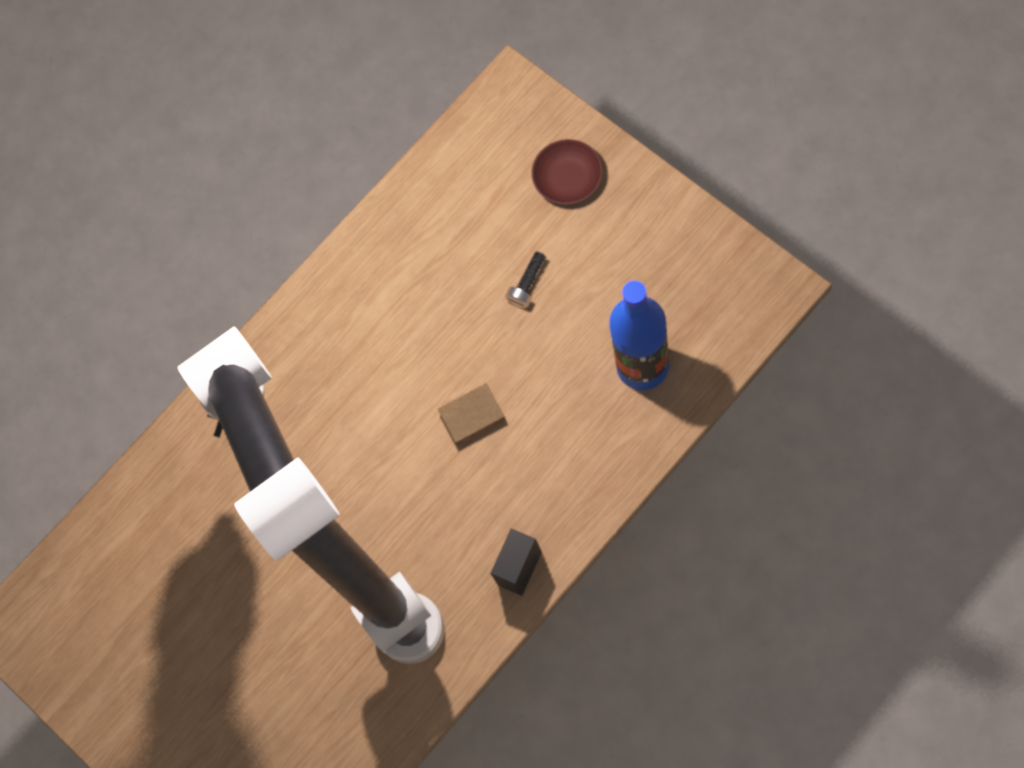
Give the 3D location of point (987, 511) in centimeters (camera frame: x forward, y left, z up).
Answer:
(304.0, -88.7, -23.8)

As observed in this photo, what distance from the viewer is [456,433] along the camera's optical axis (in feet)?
7.640

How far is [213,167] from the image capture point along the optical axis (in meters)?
3.438

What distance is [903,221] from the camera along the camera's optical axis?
10.599ft

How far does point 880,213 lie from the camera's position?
3.241 meters

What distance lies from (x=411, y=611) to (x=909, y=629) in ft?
4.101

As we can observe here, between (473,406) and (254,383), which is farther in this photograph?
(473,406)

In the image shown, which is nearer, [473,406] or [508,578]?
[508,578]

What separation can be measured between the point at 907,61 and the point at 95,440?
182.1cm

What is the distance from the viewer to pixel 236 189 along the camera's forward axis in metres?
3.416

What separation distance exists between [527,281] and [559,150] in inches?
8.67

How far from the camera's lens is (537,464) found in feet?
7.629

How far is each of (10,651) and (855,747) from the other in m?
1.495

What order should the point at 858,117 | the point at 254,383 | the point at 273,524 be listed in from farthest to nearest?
the point at 858,117, the point at 254,383, the point at 273,524

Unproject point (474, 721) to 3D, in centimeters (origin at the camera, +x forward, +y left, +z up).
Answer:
(303.0, 7.0, -62.8)

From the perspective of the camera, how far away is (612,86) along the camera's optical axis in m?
3.391

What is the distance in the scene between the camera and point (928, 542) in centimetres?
303.5
